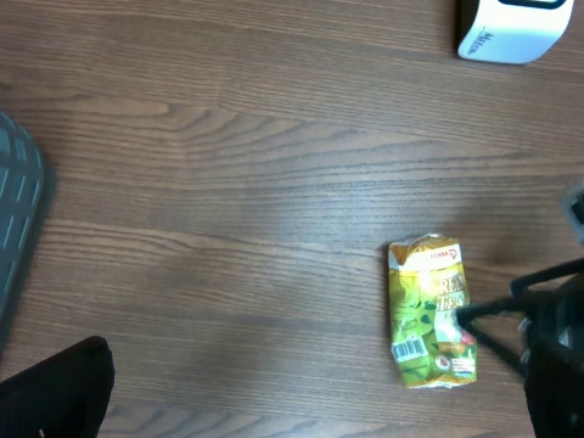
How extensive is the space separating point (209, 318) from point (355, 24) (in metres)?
0.328

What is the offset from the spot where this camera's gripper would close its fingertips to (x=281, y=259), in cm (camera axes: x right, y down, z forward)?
(-1.4, 0.5, 28.5)

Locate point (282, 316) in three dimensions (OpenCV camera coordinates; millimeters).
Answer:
(-8, 93, 376)

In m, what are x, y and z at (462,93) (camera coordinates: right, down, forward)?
(0.179, -0.132, 0.403)

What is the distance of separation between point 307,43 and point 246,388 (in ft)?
1.127

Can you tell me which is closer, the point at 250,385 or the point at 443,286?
the point at 443,286

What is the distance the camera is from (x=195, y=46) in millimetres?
396

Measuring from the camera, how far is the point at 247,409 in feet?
1.206

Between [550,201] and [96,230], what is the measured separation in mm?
453

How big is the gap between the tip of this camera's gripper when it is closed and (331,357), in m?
0.298

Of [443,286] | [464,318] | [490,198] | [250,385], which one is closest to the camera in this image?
[464,318]

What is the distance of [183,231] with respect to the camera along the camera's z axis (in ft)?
1.245

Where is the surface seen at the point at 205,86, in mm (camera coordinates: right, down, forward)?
(-85, -130, 393)

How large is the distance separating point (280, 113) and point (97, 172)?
0.597 feet

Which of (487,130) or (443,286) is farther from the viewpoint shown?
(487,130)

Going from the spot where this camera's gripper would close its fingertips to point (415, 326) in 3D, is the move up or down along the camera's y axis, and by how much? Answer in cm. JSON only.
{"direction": "down", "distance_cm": 5.9}

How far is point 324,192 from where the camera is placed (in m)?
0.388

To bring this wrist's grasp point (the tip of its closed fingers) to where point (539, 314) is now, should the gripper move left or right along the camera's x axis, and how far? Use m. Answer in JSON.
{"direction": "right", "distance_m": 0.148}

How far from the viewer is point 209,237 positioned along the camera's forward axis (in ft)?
1.246

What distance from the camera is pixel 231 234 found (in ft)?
1.250

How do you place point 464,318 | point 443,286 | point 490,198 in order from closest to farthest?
point 464,318
point 443,286
point 490,198

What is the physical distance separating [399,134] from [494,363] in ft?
0.812

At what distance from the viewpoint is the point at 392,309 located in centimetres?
35.1

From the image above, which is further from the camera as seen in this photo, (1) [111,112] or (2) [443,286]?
(1) [111,112]

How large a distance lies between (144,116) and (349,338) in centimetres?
29.1

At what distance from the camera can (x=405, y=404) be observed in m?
0.373

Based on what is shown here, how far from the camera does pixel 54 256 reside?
373 millimetres
